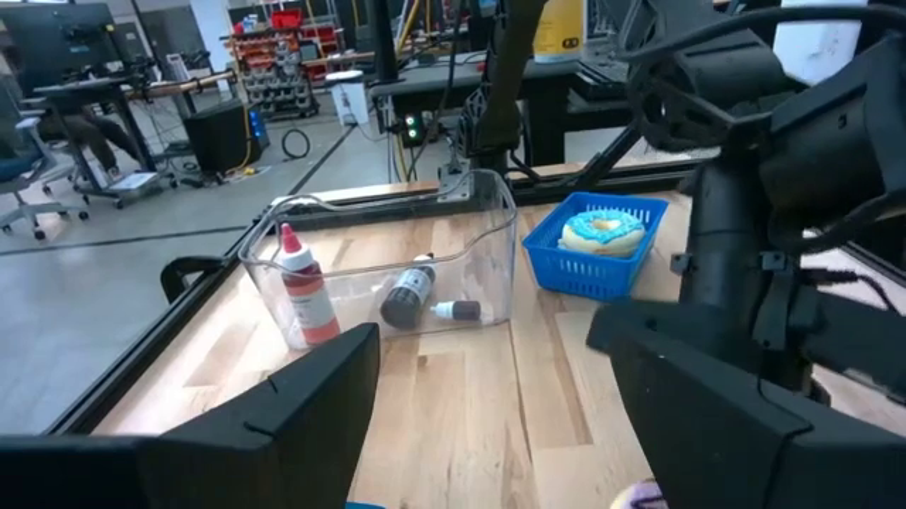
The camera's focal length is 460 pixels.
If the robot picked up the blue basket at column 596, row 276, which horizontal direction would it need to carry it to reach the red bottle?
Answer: Left.
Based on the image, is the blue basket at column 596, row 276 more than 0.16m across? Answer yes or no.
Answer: No.
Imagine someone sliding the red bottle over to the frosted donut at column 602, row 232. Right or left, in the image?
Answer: Right.
